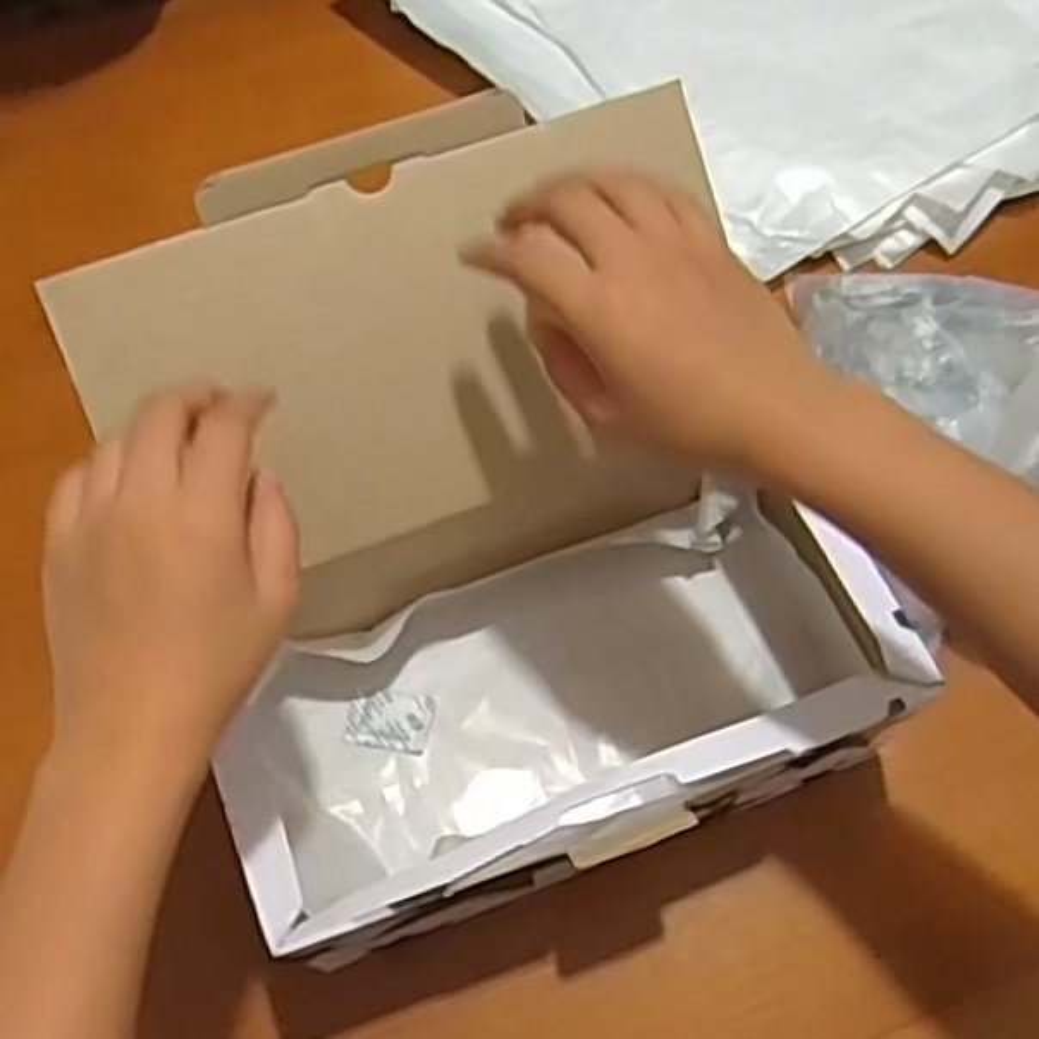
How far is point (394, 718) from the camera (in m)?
0.54
